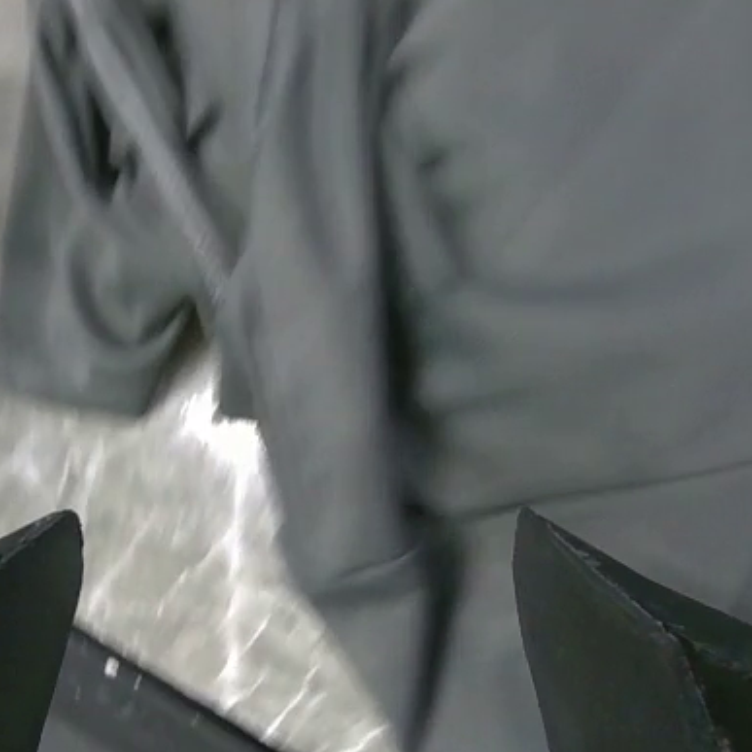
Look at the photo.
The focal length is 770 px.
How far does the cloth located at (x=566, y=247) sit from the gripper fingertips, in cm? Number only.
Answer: 11.8
